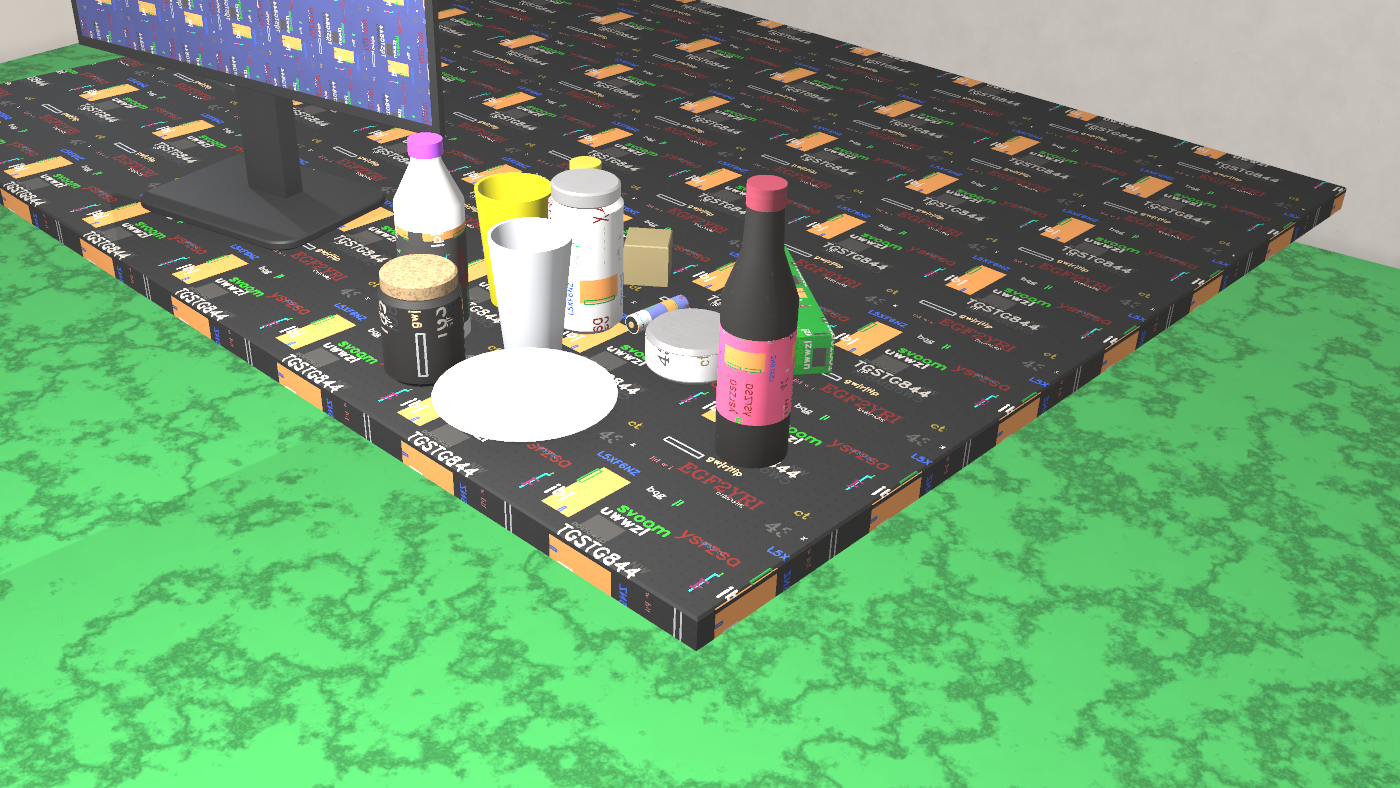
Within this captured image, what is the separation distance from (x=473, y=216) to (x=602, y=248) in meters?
0.314

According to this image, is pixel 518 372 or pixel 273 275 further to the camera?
pixel 273 275

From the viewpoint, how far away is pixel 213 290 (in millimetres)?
1384

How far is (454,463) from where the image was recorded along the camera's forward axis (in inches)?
44.98

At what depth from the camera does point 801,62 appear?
205.0 cm

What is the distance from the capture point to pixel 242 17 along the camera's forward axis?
145.4 cm

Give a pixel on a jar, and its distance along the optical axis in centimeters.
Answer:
[420, 318], 120.2 centimeters

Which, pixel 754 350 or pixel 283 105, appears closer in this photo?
pixel 754 350

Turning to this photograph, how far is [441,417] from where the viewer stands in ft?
3.802

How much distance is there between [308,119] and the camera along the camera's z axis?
1.788 meters

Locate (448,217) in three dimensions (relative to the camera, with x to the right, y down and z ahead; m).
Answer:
(-0.217, -0.152, 1.250)

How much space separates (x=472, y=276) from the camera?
56.25 inches

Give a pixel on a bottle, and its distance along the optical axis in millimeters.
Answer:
(757,336), 1090 millimeters

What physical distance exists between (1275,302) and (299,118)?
2.101 meters

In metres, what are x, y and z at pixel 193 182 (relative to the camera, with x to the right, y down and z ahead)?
(-0.553, -0.231, 1.582)

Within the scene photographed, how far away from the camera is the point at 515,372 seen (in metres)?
1.249

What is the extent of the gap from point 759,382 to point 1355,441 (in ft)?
5.983

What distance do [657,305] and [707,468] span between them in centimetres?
24.9

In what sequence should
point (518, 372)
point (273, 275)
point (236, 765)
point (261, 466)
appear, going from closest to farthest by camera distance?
point (518, 372)
point (273, 275)
point (236, 765)
point (261, 466)
